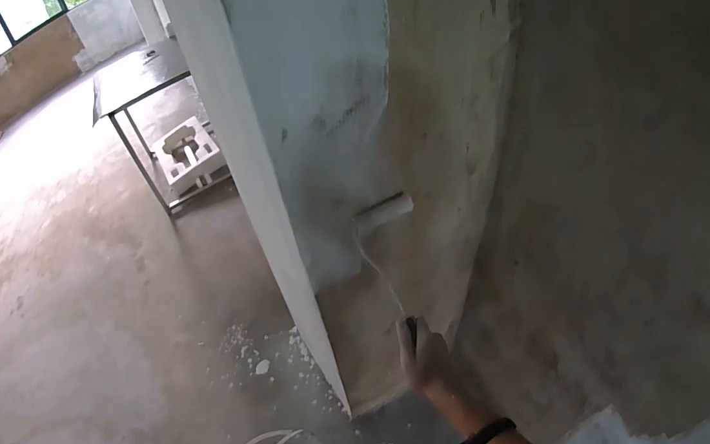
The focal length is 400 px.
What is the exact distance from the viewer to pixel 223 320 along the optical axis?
6.127 ft

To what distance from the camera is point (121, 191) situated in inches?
104.81

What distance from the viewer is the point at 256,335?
173.3 centimetres

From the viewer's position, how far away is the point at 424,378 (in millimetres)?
576

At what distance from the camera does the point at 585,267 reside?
2.170 ft

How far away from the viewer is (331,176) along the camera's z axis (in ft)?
1.781

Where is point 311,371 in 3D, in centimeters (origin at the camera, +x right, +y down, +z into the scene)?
(-18.1, 64.1, 161.4)

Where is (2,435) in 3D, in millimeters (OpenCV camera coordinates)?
(-1893, 1092, 1261)

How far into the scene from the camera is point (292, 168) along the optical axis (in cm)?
49.5

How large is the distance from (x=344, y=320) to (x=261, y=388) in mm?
995

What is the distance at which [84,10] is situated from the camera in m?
4.570

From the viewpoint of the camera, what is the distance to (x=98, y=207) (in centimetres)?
250.6

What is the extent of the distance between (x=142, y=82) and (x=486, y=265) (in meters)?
2.025

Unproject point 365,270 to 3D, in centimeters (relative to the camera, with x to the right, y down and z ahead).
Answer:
(2.0, 9.0, 74.3)

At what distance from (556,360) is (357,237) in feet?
2.088
